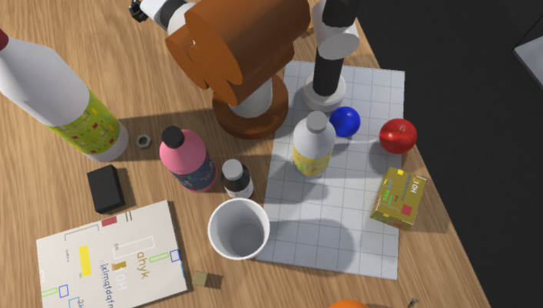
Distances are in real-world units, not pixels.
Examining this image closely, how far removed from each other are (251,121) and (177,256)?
268 mm

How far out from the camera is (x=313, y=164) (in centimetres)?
62.4

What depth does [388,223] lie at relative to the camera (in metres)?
0.648

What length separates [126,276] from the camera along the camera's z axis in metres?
0.633

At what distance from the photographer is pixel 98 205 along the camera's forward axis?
66.7 cm

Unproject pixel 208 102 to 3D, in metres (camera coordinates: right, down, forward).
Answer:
(-0.124, -0.101, 0.761)

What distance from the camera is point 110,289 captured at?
24.66 inches

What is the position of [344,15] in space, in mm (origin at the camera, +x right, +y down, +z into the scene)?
(97, -184, 519)

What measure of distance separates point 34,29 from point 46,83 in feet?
1.447

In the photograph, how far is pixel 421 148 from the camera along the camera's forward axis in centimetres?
158.6

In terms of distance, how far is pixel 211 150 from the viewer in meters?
0.722

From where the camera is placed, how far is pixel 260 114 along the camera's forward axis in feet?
2.307

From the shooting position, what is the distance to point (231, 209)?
59.2 centimetres

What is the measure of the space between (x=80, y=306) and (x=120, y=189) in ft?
0.667

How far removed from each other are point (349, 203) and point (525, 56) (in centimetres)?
151.7

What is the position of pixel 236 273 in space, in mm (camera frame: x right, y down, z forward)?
(-59, 201, 638)

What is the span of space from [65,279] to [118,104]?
0.336 meters
